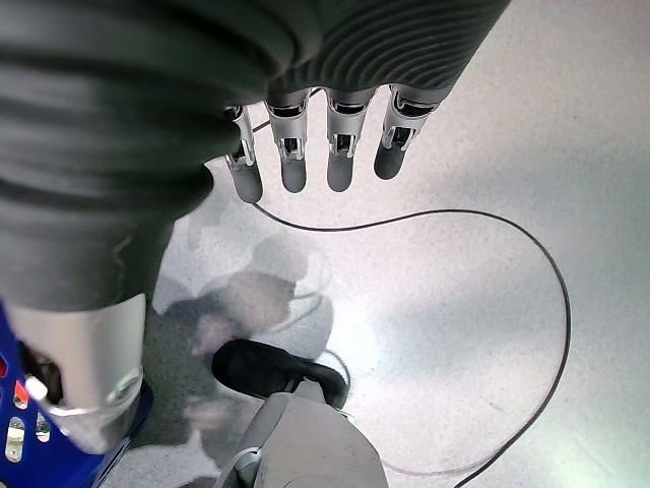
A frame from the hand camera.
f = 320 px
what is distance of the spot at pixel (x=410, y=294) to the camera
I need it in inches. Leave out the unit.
20.6

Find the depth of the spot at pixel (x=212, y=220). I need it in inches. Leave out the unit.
20.9

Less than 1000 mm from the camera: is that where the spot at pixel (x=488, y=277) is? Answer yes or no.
yes

